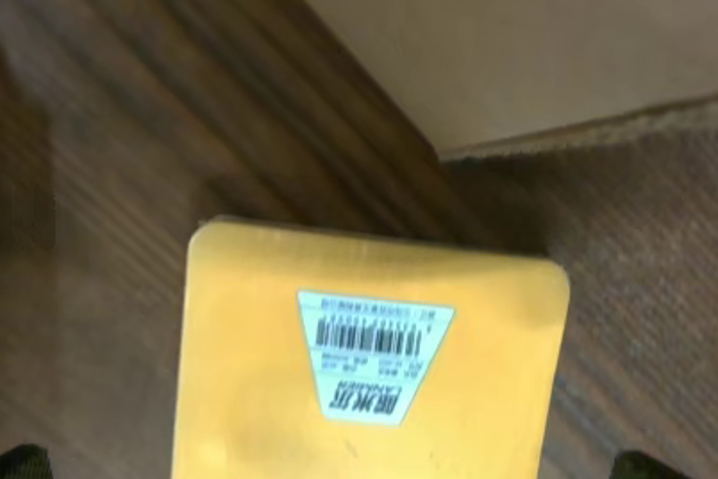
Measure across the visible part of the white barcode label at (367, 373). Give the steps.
Actual span ~ 2.6 cm
Edge pixels: (363, 420), (376, 299)
Span in the image = sqrt((376 - 363)**2 + (420 - 299)**2) = 122 px
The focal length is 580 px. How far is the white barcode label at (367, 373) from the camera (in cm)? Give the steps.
Depth = focal length * actual span / span in the image = 580 * 2.6 / 122 = 12.4 cm
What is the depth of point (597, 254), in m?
0.133
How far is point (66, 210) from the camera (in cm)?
12.7
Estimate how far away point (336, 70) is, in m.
0.125
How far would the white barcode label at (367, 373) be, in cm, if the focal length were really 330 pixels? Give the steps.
Depth = focal length * actual span / span in the image = 330 * 2.6 / 122 = 7.0 cm
